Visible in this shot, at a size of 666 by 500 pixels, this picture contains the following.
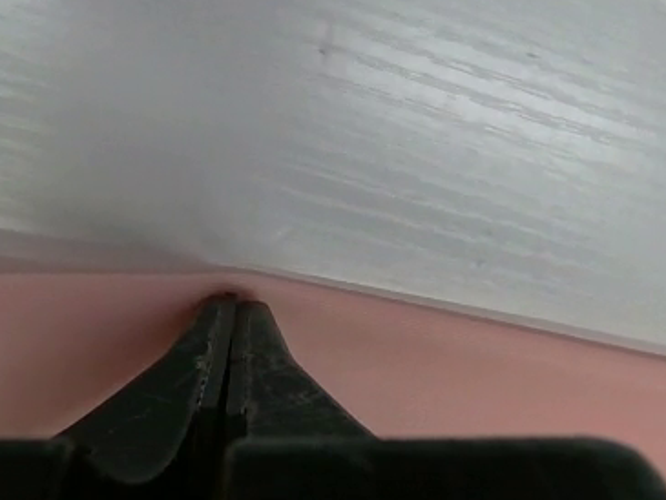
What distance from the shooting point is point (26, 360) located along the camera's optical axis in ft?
0.44

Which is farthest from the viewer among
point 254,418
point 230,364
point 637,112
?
point 637,112

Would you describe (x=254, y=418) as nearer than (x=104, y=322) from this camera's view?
Yes

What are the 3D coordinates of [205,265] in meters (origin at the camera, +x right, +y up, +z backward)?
(-0.026, -0.003, -0.143)

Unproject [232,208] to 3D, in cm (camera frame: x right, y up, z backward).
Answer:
(-2.0, 0.8, -14.0)

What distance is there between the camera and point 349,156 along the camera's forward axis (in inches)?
5.57

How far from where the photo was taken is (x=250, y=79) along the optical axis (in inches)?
5.16

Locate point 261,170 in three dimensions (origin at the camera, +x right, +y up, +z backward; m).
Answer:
(-0.014, 0.015, -0.138)

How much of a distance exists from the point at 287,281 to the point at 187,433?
71 millimetres

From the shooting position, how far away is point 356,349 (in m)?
0.15

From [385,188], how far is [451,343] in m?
0.04

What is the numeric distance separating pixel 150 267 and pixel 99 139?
2.7 cm

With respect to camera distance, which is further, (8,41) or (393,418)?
(393,418)

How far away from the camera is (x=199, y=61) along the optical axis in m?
0.13

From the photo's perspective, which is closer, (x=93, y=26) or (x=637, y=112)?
(x=93, y=26)

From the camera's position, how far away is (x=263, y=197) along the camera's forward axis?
5.52 inches

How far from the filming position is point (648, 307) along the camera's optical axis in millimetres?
173

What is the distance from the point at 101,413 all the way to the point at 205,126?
64 millimetres

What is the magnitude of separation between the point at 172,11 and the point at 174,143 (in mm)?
24

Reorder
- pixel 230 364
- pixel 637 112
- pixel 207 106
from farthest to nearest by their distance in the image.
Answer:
pixel 637 112 > pixel 207 106 > pixel 230 364

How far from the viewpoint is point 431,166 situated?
14.6cm

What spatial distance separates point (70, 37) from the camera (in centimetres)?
12.0

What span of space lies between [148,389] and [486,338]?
0.296ft
